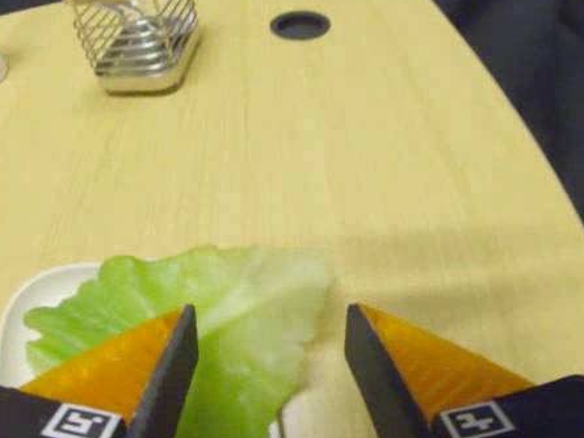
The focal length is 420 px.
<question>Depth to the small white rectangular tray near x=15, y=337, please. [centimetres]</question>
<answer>Depth: 18 centimetres.</answer>
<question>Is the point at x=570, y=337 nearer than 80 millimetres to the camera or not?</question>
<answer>no</answer>
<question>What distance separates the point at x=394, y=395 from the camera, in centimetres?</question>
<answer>It's roughly 10 centimetres from the lens.</answer>
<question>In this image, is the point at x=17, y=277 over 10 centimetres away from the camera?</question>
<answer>yes</answer>
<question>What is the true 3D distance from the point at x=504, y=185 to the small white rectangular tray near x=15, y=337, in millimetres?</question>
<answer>Just about 282 millimetres.</answer>
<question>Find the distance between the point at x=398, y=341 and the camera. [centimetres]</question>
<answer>Depth: 12 centimetres.</answer>
